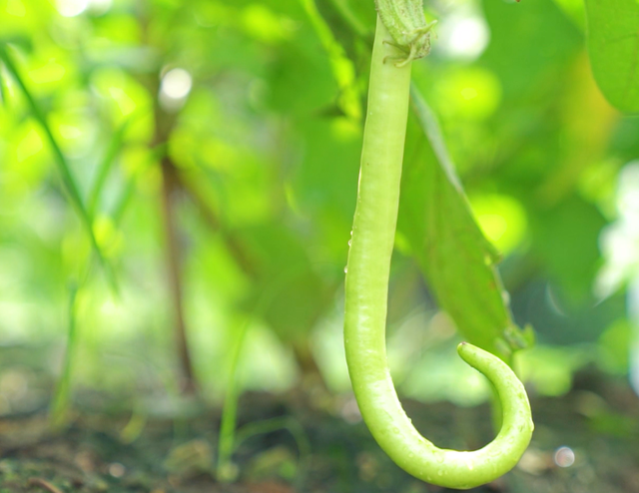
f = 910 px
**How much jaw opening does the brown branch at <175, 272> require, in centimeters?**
Approximately 1.4 cm

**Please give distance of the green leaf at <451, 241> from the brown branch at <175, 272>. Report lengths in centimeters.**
Approximately 42.9 cm

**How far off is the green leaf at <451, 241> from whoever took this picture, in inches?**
Approximately 20.3 in

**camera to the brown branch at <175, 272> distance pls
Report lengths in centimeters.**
Approximately 88.5 cm

